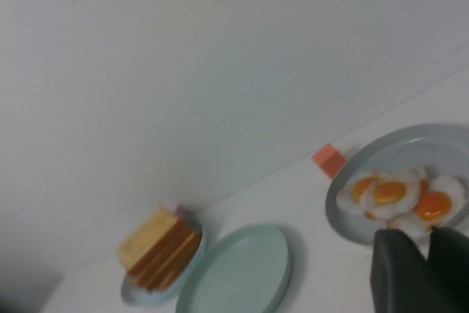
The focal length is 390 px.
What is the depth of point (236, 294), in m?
0.504
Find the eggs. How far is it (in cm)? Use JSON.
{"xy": [390, 193], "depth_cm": 44.7}
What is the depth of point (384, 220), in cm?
44.4
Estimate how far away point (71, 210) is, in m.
0.832
